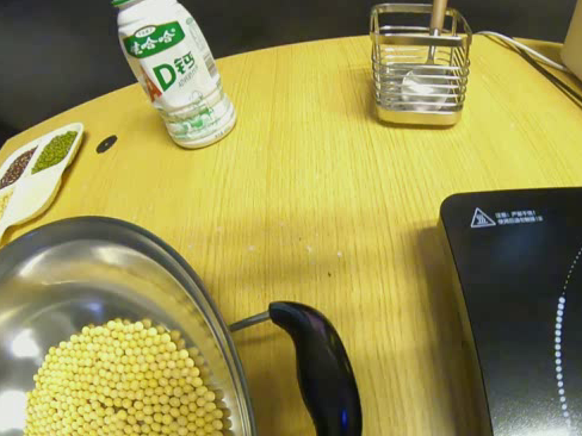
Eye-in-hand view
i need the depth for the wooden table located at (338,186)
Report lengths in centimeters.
29.1 centimeters

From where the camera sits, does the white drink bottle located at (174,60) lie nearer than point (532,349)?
no

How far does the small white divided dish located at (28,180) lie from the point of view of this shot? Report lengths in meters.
0.393 meters

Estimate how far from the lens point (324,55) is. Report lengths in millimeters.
450 millimeters

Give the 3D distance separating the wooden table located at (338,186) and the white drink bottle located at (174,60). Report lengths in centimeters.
17.9 centimeters

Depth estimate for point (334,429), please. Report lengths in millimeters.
109 millimeters

